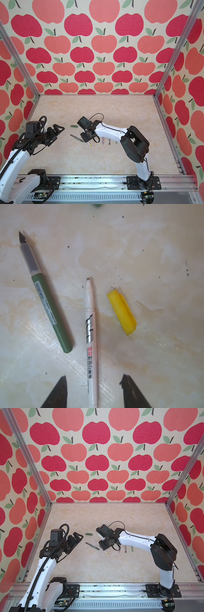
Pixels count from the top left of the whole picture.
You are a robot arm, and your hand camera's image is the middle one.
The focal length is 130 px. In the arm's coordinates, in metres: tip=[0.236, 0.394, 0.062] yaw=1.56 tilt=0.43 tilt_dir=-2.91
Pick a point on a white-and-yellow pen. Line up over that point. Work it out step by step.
White-and-yellow pen: pixel (91, 337)
Going straight down, the gripper lands at: (97, 358)
Gap right in the image ~ -0.006 m
Gap up in the image ~ 0.020 m
Image right, in the arm's axes = (cos(yaw), sin(yaw)) = (cos(1.56), sin(1.56)) = (0.011, 1.000)
Image up, in the arm's axes = (-sin(yaw), cos(yaw)) = (-1.000, 0.011)
Move = gap right * image right + gap up * image up = -0.006 * (0.011, 1.000) + 0.020 * (-1.000, 0.011) = (-0.020, -0.006) m
Target = tip + move = (0.236, 0.394) + (-0.020, -0.006) = (0.216, 0.388) m
Distance to move = sqrt((-0.020)**2 + (-0.006)**2) = 0.021 m
Lined up before the move (within 0.02 m)? 0.021 >= 0.02, so no
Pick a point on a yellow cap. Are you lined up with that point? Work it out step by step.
Yellow cap: pixel (122, 312)
Going straight down, the gripper lands at: (97, 358)
Gap right in the image ~ 0.023 m
Gap up in the image ~ 0.043 m
Image right, in the arm's axes = (cos(yaw), sin(yaw)) = (cos(1.56), sin(1.56)) = (0.011, 1.000)
Image up, in the arm's axes = (-sin(yaw), cos(yaw)) = (-1.000, 0.011)
Move = gap right * image right + gap up * image up = 0.023 * (0.011, 1.000) + 0.043 * (-1.000, 0.011) = (-0.043, 0.023) m
Target = tip + move = (0.236, 0.394) + (-0.043, 0.023) = (0.193, 0.417) m
Distance to move = sqrt((-0.043)**2 + 0.023**2) = 0.049 m
Lined up (within 0.02 m)? 0.049 >= 0.02, so no
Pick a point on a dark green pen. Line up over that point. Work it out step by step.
Dark green pen: pixel (46, 300)
Going straight down, the gripper lands at: (97, 358)
Gap right in the image ~ -0.051 m
Gap up in the image ~ 0.053 m
Image right, in the arm's axes = (cos(yaw), sin(yaw)) = (cos(1.56), sin(1.56)) = (0.011, 1.000)
Image up, in the arm's axes = (-sin(yaw), cos(yaw)) = (-1.000, 0.011)
Move = gap right * image right + gap up * image up = -0.051 * (0.011, 1.000) + 0.053 * (-1.000, 0.011) = (-0.054, -0.050) m
Target = tip + move = (0.236, 0.394) + (-0.054, -0.050) = (0.182, 0.344) m
Distance to move = sqrt((-0.054)**2 + (-0.050)**2) = 0.074 m
Lined up before the move (within 0.02 m)? 0.074 >= 0.02, so no
